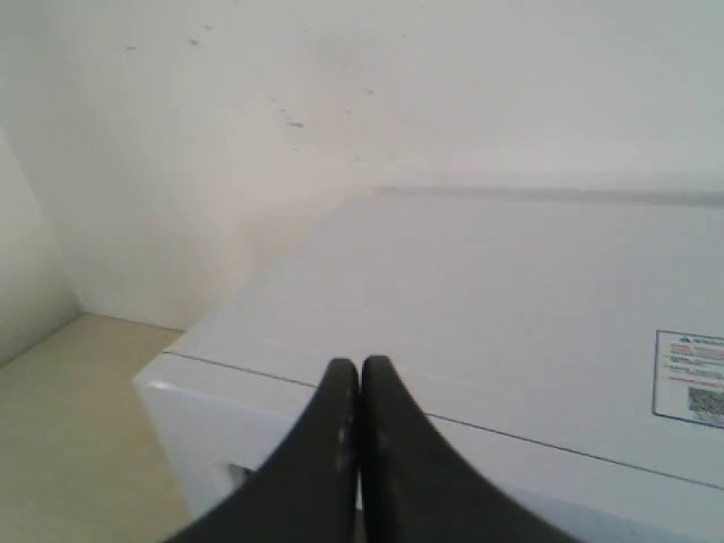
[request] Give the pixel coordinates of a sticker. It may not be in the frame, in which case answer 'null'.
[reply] (690, 379)
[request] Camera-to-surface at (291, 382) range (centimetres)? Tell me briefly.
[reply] Approximately 31.7 centimeters.
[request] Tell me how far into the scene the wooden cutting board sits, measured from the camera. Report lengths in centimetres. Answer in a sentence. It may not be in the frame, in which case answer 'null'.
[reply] null
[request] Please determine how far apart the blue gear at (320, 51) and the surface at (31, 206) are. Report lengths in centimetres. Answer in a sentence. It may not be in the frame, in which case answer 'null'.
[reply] null
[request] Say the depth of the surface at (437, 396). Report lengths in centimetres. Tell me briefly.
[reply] Looks like 28.9 centimeters.
